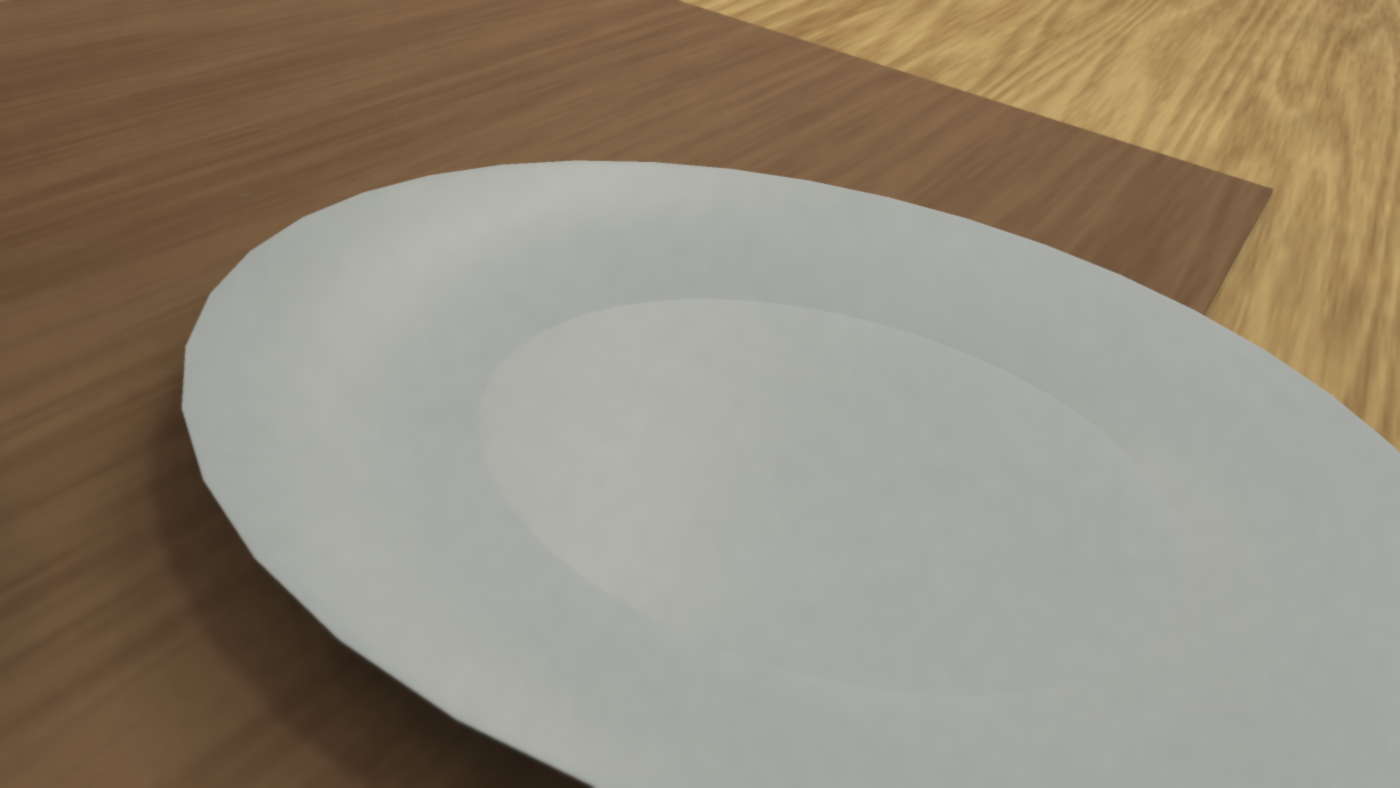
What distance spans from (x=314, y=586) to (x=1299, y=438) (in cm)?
20.0

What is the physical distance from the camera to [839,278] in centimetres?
34.2

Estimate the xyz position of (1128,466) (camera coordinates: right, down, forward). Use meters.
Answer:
(0.085, 0.014, 0.296)

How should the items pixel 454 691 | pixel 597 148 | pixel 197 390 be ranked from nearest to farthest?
pixel 454 691 < pixel 197 390 < pixel 597 148

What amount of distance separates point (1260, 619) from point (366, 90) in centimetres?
28.0

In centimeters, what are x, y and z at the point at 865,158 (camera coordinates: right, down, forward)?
(4.9, -7.0, 44.8)

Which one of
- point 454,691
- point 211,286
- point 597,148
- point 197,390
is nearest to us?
point 454,691

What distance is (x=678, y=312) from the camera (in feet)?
1.047

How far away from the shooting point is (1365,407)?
35.8cm

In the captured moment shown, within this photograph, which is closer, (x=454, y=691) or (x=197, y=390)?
(x=454, y=691)

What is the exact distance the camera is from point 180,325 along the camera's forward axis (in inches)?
11.12

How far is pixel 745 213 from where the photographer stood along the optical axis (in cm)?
35.3

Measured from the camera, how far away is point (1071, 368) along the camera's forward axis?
0.324 m

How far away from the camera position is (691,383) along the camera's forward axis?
292 mm

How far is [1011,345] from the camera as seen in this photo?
330mm

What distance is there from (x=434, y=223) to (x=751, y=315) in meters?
0.070

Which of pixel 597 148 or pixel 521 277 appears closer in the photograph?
pixel 521 277

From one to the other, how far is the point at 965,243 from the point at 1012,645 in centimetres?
14.6

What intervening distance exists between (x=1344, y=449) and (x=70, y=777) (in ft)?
0.775

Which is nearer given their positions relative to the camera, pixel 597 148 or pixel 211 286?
pixel 211 286

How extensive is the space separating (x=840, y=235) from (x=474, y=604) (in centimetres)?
17.5

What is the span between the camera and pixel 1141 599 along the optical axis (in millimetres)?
254

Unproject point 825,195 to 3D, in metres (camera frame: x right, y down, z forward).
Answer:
(0.031, -0.048, 0.366)
